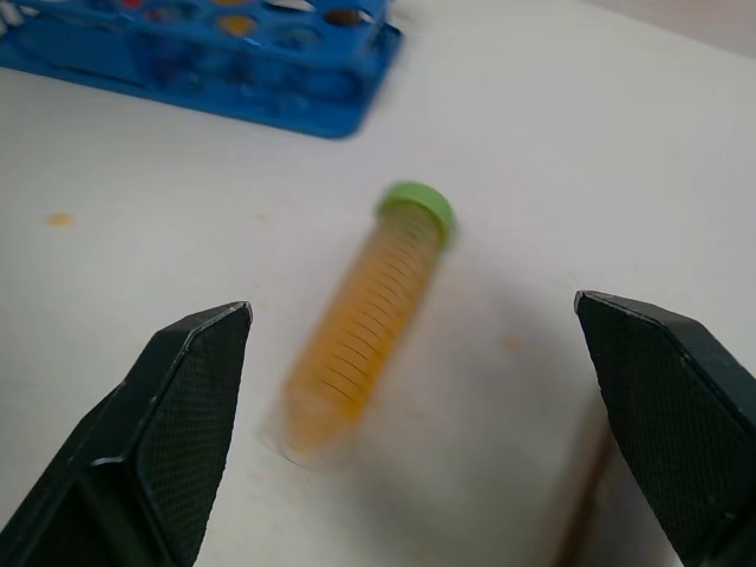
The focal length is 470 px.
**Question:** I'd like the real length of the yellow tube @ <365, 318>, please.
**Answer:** 11.6 cm

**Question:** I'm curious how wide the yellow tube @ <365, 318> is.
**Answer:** 3.0 cm

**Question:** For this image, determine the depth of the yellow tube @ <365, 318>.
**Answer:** 16.6 cm

